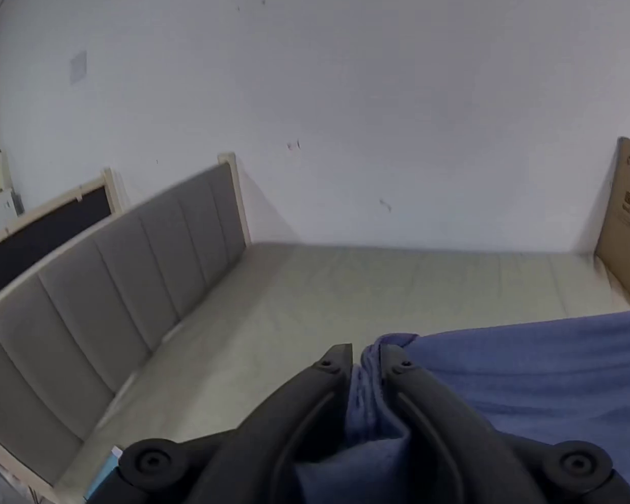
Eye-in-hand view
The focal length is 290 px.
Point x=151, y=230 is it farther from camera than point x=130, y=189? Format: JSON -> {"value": false}
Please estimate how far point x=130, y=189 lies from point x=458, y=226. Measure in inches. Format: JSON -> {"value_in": 64.0}
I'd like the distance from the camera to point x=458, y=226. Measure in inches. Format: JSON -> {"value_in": 37.9}
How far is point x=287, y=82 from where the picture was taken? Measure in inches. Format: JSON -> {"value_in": 35.4}
